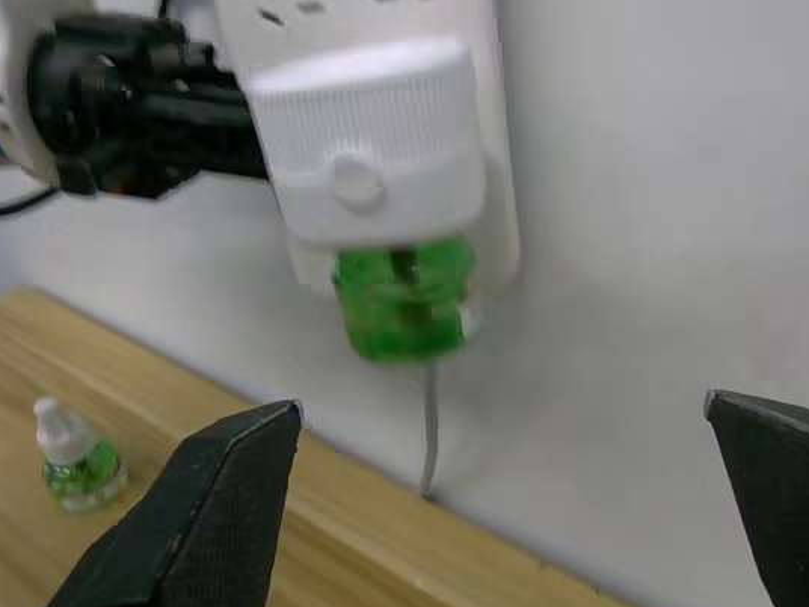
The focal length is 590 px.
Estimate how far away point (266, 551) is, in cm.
8.5
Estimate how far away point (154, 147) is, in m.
0.20
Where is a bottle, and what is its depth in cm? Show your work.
Position in the image: (85, 473)
Edges: (38, 426), (110, 499)
Apparent size = √((110 - 38)² + (499 - 426)²) = 103 px
True size ≈ 6.5 cm
Depth = focal length × true size / apparent size = 590 × 6.5 / 103 = 37.2 cm
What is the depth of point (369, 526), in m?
0.37
